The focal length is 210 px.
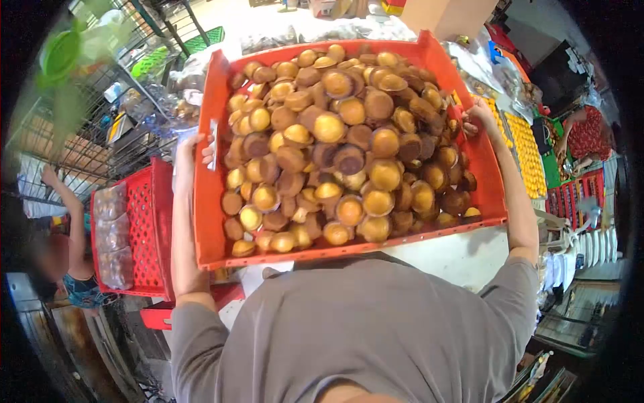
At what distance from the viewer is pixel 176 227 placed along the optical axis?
0.939 feet

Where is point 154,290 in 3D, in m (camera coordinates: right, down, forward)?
(-0.648, 0.343, 0.587)

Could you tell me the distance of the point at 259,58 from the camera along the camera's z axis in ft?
1.33

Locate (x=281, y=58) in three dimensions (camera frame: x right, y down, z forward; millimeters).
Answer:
(-85, -357, 408)

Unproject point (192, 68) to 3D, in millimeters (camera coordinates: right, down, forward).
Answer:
(-439, -484, 517)

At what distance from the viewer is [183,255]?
0.28 m

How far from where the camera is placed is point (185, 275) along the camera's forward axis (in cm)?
27.8

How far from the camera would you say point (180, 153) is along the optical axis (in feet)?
0.90

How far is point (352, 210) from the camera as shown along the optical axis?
1.040 feet

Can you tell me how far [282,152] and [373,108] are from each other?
15.5 centimetres

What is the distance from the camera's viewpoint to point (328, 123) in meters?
0.28

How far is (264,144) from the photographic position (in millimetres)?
325

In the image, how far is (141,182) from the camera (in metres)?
0.63
